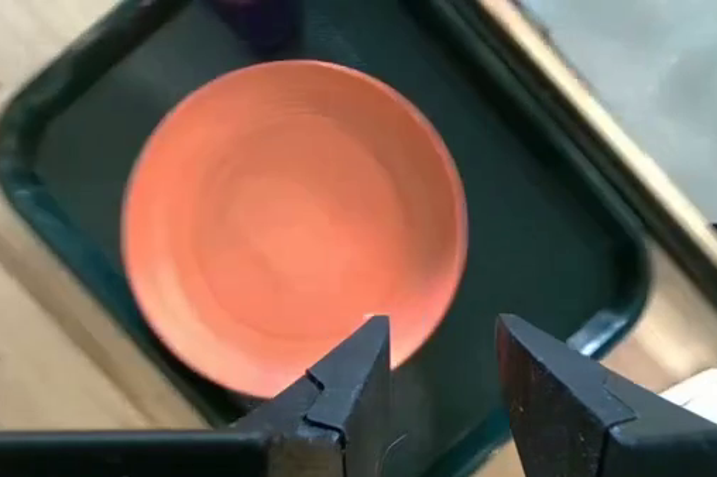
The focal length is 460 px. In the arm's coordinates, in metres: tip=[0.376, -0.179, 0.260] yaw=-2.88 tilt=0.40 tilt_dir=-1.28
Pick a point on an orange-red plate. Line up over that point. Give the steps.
Orange-red plate: pixel (294, 206)
Spot straight below the gripper: (423, 291)
Offset right in the image ≈ -0.103 m
Offset up in the image ≈ 0.067 m
Image right, in the arm's axes = (cos(yaw), sin(yaw)) = (cos(-2.88), sin(-2.88)) = (-0.966, -0.259)
Image up, in the arm's axes = (-sin(yaw), cos(yaw)) = (0.259, -0.966)
Move = offset right × image right + offset up × image up = -0.103 × (-0.966, -0.259) + 0.067 × (0.259, -0.966) = (0.117, -0.038) m
Goal = tip + move = (0.376, -0.179) + (0.117, -0.038) = (0.493, -0.217) m
Length of the move = √(0.117² + (-0.038)²) = 0.123 m
Lined up to begin with (within 0.02 m)? 0.123 ≥ 0.02, so no
